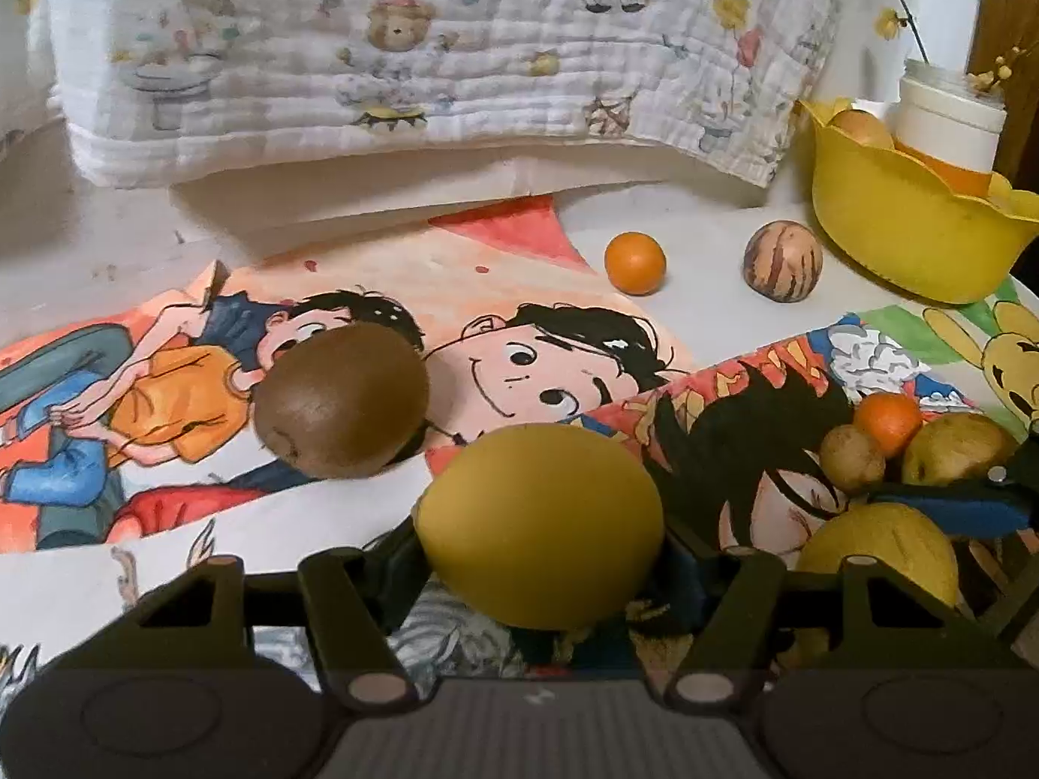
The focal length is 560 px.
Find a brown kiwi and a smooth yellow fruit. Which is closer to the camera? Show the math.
Brown kiwi: pixel (340, 401), depth: about 17.1 cm
Smooth yellow fruit: pixel (540, 524), depth: about 12.2 cm
Comparison: 12.2 < 17.1
Answer: smooth yellow fruit
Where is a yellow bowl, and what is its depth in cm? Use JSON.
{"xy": [911, 239], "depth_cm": 29.4}
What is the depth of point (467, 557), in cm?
12.3
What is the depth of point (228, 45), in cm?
15.4
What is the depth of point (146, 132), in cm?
14.8
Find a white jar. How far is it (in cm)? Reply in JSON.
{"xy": [948, 121], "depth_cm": 25.8}
